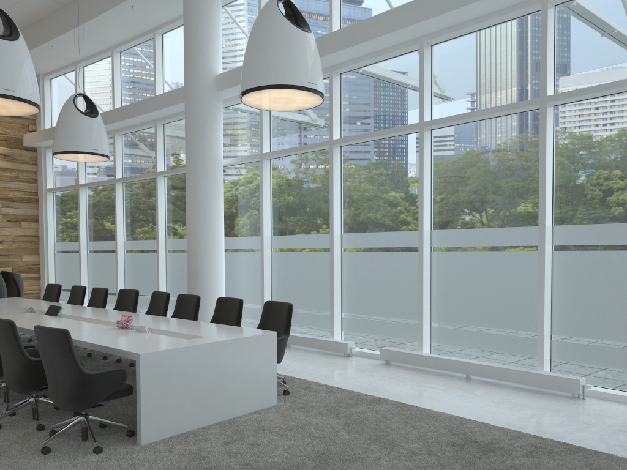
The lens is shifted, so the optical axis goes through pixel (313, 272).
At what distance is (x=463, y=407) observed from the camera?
5.28m

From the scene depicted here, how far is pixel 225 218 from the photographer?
10206 mm

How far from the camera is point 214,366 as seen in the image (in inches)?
188

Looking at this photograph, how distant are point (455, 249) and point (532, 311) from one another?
48.6 inches

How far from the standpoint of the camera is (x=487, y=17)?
6.34m

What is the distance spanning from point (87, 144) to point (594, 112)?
281 inches

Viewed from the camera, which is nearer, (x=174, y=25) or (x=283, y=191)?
(x=283, y=191)

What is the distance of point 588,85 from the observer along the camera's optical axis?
5.73 meters

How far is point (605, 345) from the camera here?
5.68 m

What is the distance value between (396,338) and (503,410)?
8.45 feet

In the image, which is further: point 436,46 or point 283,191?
point 283,191

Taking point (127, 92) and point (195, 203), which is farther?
point (127, 92)

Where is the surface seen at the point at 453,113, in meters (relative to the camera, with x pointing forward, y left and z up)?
(6.89, -1.78, 2.02)

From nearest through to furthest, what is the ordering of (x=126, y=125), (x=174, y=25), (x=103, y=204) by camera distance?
(x=174, y=25)
(x=126, y=125)
(x=103, y=204)

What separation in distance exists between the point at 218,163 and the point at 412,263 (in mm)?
4041

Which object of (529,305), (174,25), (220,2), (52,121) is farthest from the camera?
(52,121)

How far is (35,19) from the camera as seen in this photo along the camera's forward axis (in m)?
12.0

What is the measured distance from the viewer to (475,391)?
5872mm

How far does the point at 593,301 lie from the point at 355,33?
178 inches

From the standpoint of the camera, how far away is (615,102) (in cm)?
554

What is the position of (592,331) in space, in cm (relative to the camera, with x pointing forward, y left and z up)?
(577, -296, -63)

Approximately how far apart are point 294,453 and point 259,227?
19.6ft

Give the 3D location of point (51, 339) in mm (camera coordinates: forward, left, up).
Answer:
(4037, 1951, -501)
